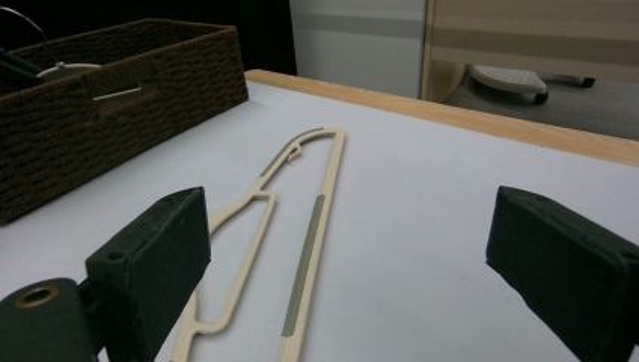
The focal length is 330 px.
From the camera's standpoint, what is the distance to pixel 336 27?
5.256 ft

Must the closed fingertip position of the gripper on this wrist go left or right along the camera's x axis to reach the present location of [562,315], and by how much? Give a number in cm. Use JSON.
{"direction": "right", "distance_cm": 4.7}

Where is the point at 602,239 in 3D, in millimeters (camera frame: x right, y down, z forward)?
(58, 12, 67)

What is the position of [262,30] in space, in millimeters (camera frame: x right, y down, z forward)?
(-261, -701, 1529)

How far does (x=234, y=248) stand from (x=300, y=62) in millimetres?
1692

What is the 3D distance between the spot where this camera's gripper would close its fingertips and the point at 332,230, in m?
0.197

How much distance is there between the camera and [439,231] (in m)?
0.289

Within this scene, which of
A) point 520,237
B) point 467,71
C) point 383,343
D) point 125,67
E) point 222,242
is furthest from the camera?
point 467,71

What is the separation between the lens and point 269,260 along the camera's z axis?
28.5 cm

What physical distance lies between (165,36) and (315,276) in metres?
0.576

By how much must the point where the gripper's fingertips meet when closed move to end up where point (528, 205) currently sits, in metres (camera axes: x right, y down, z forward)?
(0.044, 0.000, -0.030)

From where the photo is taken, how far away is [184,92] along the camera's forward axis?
1.550ft

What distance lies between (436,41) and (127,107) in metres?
1.337

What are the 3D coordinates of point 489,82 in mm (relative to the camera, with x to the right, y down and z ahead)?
(899, -520, 1721)

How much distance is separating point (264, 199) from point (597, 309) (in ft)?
1.011

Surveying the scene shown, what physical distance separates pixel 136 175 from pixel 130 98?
9.9 cm

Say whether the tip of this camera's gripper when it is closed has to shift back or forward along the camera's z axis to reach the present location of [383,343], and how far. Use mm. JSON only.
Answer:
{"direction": "forward", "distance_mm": 106}

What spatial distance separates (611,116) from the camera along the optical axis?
1.495m

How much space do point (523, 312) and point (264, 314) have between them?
18.3 cm

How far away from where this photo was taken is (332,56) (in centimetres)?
170.2

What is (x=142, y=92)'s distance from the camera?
427 millimetres

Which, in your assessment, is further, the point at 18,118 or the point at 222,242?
the point at 18,118

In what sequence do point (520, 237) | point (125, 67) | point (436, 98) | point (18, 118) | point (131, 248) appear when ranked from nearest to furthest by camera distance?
1. point (131, 248)
2. point (520, 237)
3. point (18, 118)
4. point (125, 67)
5. point (436, 98)

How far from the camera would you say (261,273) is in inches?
10.78

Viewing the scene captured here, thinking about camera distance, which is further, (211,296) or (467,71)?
(467,71)

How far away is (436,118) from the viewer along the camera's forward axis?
0.485 meters

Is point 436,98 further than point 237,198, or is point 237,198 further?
point 436,98
